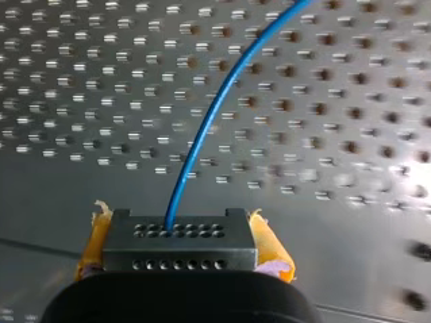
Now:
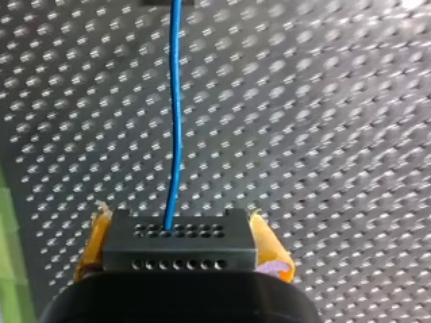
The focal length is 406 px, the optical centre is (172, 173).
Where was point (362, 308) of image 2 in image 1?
out of view
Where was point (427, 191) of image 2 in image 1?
out of view
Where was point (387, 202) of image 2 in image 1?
out of view
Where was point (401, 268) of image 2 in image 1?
out of view
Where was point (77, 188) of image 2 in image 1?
out of view
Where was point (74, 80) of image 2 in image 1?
out of view
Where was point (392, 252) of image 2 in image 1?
out of view
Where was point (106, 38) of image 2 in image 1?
out of view
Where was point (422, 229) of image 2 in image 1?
out of view
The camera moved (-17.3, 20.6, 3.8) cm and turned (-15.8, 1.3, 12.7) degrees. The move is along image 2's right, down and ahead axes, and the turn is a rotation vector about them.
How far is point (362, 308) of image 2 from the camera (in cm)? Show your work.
Same point in image 1: out of view, so can't triangulate
Depth by eye ≈ 39.7 cm
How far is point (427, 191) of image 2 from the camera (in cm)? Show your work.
Same point in image 1: out of view, so can't triangulate
Depth by eye ≈ 33.8 cm
